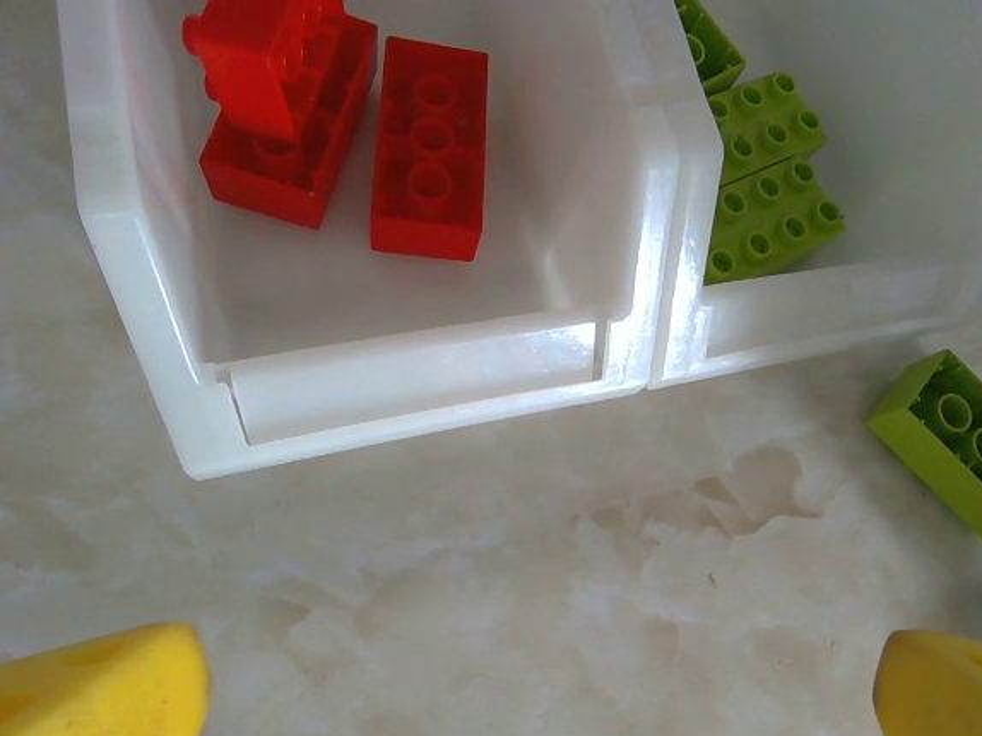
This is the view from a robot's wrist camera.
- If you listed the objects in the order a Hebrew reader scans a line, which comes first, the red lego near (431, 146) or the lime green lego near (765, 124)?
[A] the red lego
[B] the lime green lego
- B
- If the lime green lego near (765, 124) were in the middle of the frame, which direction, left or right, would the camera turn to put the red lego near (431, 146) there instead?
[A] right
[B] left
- B
